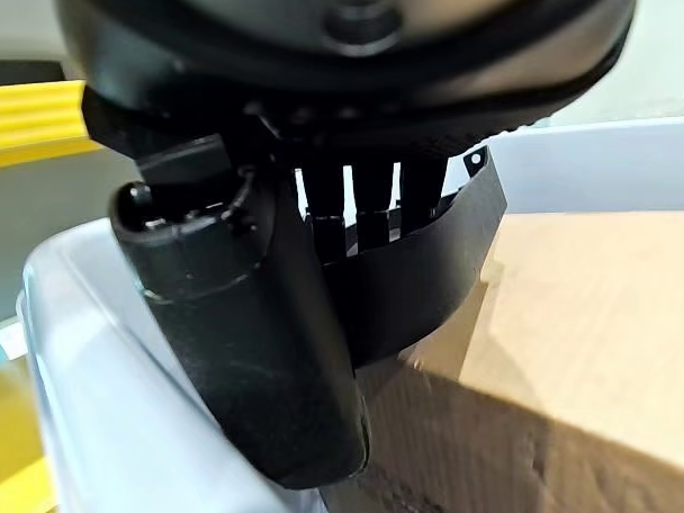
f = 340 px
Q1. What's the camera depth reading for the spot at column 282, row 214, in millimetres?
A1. about 64 millimeters

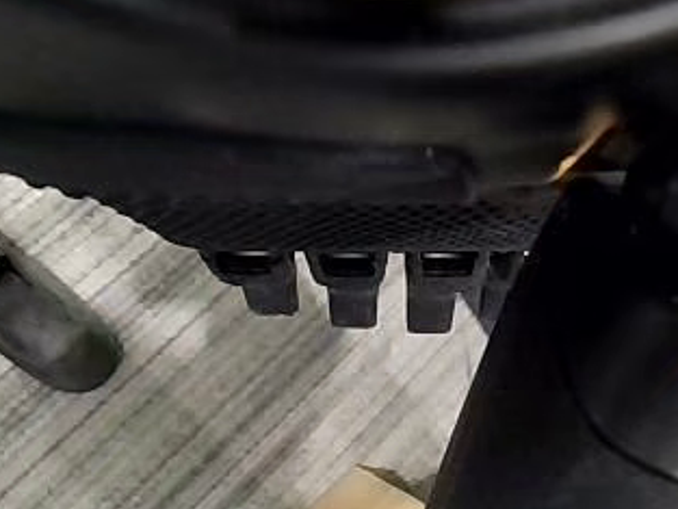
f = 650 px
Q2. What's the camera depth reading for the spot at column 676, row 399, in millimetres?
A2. about 56 millimeters

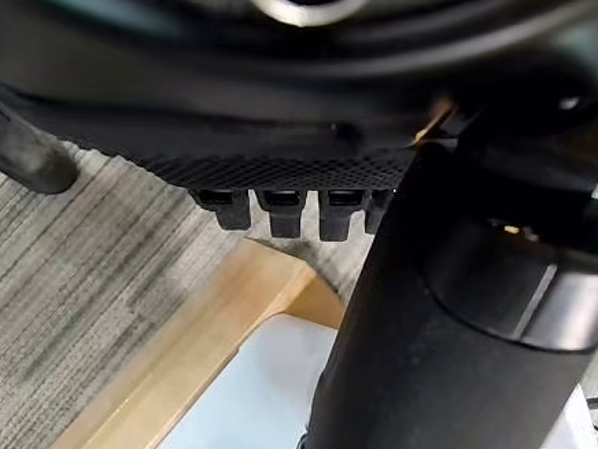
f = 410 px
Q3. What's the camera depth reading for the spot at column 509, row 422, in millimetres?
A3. about 65 millimeters

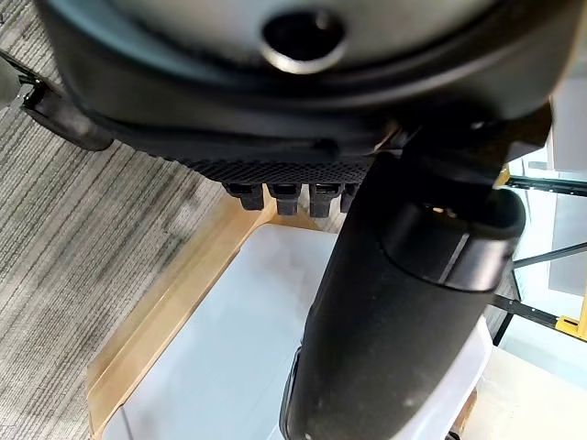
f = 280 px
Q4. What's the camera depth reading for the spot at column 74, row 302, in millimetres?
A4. about 507 millimeters

